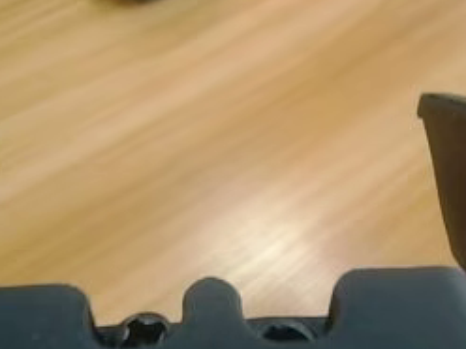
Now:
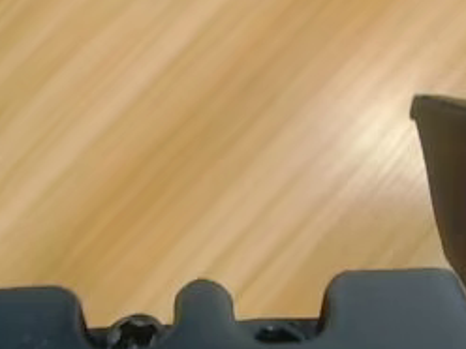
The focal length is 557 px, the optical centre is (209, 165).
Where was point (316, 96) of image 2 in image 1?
[240, 203]
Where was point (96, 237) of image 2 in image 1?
[12, 273]
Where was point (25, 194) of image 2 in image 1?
out of view
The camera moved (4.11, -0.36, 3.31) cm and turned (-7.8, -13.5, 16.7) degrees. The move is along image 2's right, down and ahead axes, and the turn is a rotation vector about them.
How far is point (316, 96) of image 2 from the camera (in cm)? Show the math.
Same point in image 1: (240, 203)
Lens distortion: small
Corrected for the turn = (240, 203) rotated by (7.8, 13.5, -16.7) degrees = (373, 97)
Shift in x = 373 - 316 = 57 px
Pixels from centre = 373 - 209 = 164 px
Depth = (focal length * move right - pixels from centre * move ahead) / shift = (557 * 4.11 - 164 * 3.31) / 57 = (2289.27 - 542.84) / 57 = 1746.43 / 57 = 30.6 cm
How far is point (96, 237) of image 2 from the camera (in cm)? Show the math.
Same point in image 1: (12, 273)
Lens distortion: small
Corrected for the turn = (12, 273) rotated by (7.8, 13.5, -16.7) degrees = (177, 223)
Shift in x = 177 - 96 = 81 px
Pixels from centre = 177 - 209 = -32 px
Depth = (focal length * move right - pixels from centre * move ahead) / shift = (557 * 4.11 - (-32) * 3.31) / 81 = (2289.27 - (-105.92)) / 81 = 2395.19 / 81 = 29.6 cm
